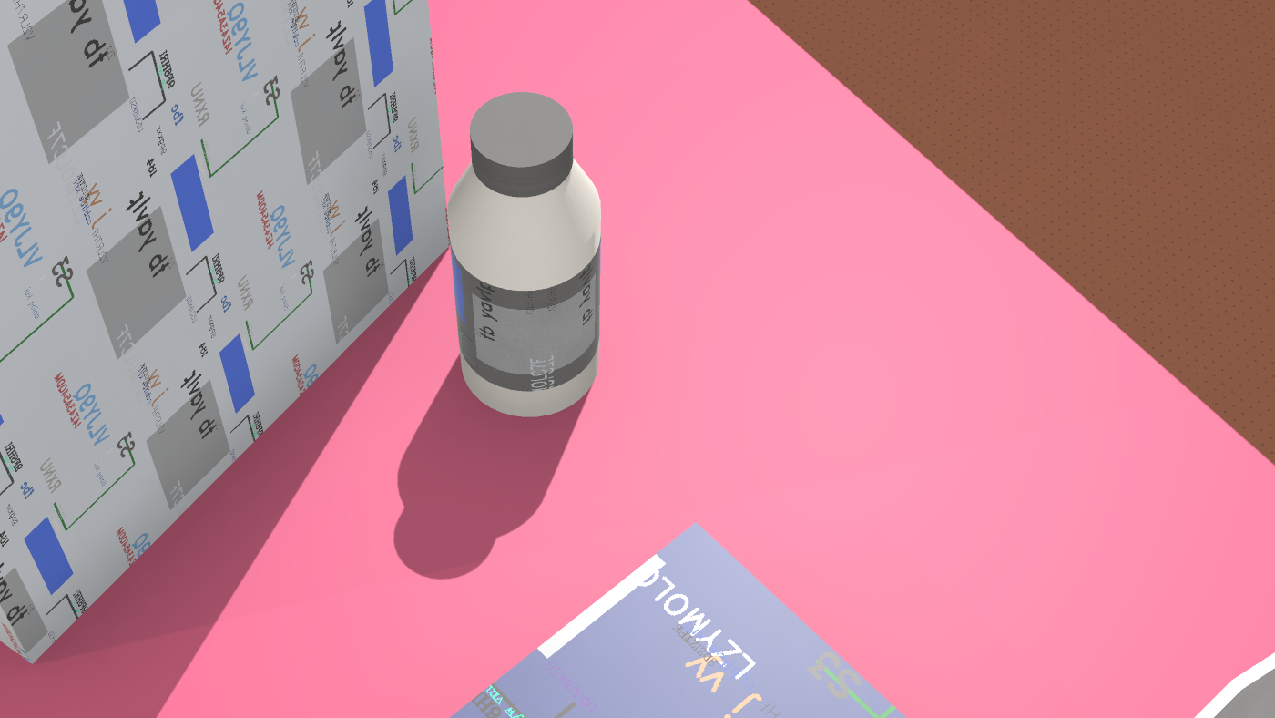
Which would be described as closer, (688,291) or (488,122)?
(488,122)

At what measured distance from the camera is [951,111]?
178.1 cm

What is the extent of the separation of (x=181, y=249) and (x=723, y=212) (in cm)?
22.2

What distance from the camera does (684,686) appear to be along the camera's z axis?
510 millimetres

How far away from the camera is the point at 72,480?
51.1 centimetres

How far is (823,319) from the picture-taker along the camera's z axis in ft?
2.058

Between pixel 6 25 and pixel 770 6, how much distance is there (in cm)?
151.7

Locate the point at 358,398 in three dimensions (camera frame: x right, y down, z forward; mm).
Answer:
(-94, 13, 602)

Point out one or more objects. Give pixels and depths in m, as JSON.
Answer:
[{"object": "bottle", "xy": [525, 260], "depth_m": 0.535}]

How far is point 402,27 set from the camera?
21.41 inches

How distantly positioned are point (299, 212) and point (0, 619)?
148mm

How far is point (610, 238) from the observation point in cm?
64.7

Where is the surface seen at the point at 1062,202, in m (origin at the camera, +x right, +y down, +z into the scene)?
(0.406, -0.149, 1.714)

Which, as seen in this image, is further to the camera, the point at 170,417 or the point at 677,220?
the point at 677,220

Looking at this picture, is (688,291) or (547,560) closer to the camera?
(547,560)

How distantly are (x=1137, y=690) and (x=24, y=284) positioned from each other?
0.342 m

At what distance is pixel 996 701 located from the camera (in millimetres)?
543

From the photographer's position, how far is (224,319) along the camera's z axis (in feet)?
1.766
